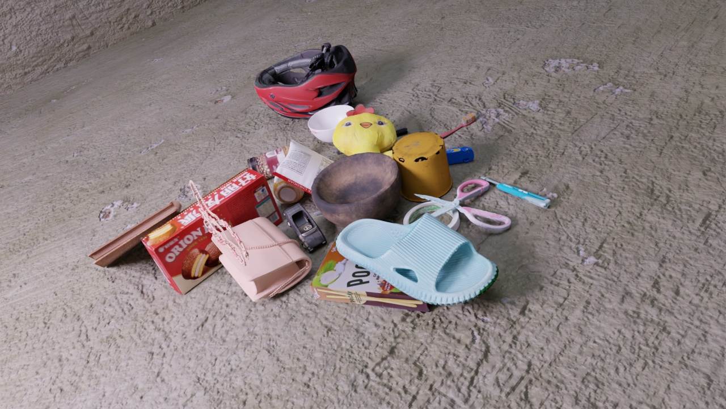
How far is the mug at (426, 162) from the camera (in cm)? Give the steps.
Opposite edges: (406, 135), (423, 201)
Actual size ≈ 12.8 cm
Size in pixels = √((423 − 406)² + (201 − 135)²) = 68 px
Focal length ≈ 520 px
Depth = focal length × actual size / size in pixels = 520 × 12.8 / 68 = 97.9 cm
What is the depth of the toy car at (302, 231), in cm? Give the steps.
Opposite edges: (291, 206), (318, 248)
Actual size ≈ 8.9 cm
Size in pixels = √((318 − 291)² + (248 − 206)²) = 50 px
Depth = focal length × actual size / size in pixels = 520 × 8.9 / 50 = 92.6 cm
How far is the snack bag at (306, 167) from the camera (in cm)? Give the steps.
Opposite edges: (290, 141), (332, 163)
Actual size ≈ 9.4 cm
Size in pixels = √((332 − 290)² + (163 − 141)²) = 47 px
Depth = focal length × actual size / size in pixels = 520 × 9.4 / 47 = 104.0 cm
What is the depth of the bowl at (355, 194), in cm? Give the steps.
Opposite edges: (311, 189), (400, 189)
Actual size ≈ 16.0 cm
Size in pixels = 400 − 311 = 89 px
Depth = focal length × actual size / size in pixels = 520 × 16.0 / 89 = 93.5 cm
